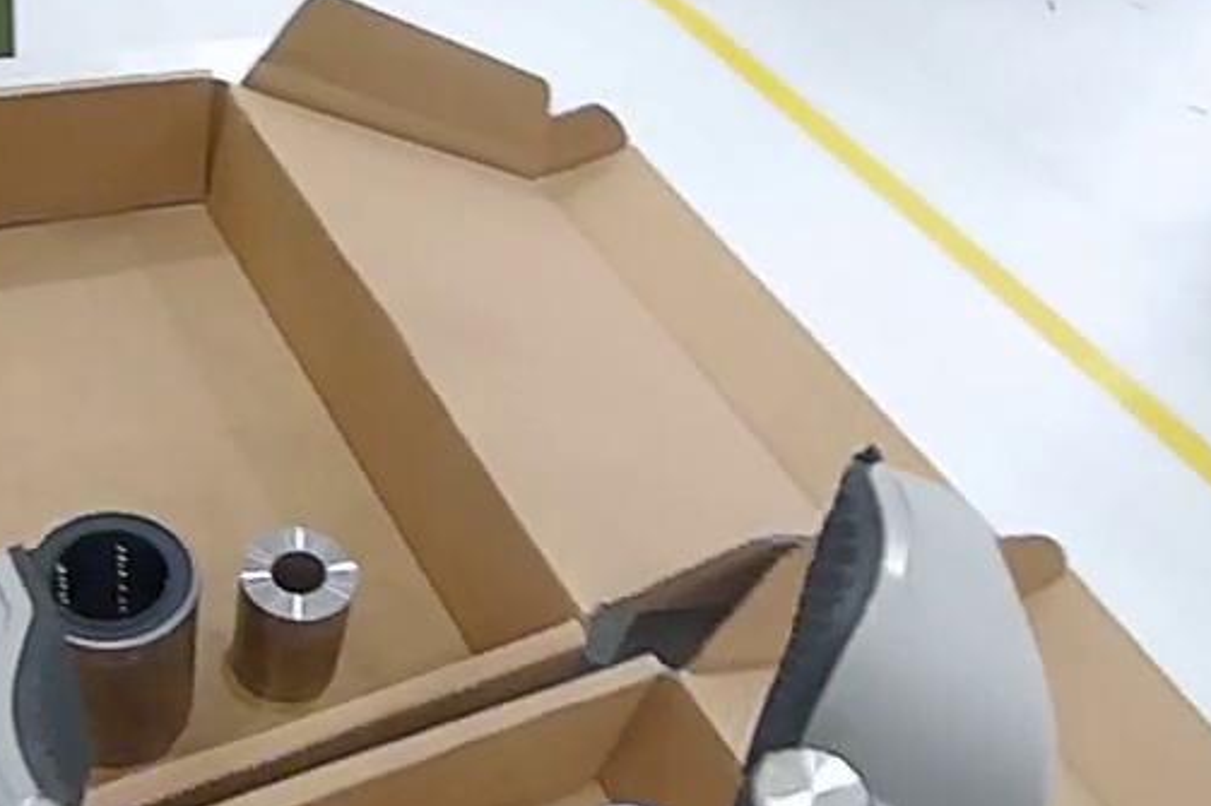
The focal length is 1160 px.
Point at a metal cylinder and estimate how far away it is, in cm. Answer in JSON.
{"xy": [294, 583], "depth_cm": 38.8}
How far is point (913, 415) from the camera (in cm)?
159.3
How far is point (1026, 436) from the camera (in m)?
1.632
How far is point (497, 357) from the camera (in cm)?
45.8
